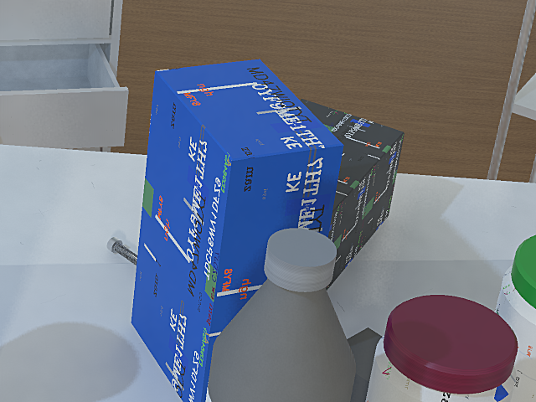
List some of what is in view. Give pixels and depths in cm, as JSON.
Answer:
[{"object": "box", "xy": [221, 204], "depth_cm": 79.9}, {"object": "bolt", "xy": [121, 249], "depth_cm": 99.6}]

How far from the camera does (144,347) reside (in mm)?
923

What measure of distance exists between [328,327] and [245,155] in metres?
0.136

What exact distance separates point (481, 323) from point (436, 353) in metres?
0.038

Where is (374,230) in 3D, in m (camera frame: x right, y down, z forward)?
(0.072, 0.020, 1.061)

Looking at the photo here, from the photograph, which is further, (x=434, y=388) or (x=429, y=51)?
(x=429, y=51)

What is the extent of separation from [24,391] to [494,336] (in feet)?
0.902

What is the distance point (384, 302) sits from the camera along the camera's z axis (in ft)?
3.261

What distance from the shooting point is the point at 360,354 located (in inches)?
35.22

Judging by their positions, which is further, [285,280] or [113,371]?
[113,371]

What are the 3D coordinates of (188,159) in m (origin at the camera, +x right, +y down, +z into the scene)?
(-0.042, -0.022, 0.828)

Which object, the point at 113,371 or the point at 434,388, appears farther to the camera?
the point at 113,371

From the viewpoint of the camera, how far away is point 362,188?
0.995m

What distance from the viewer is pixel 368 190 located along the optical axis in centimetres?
101.0

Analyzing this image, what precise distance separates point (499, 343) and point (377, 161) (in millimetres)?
274

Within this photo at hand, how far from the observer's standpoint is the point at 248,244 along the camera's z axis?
0.814 m

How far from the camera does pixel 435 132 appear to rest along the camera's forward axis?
3097 millimetres

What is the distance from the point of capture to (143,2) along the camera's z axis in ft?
11.310
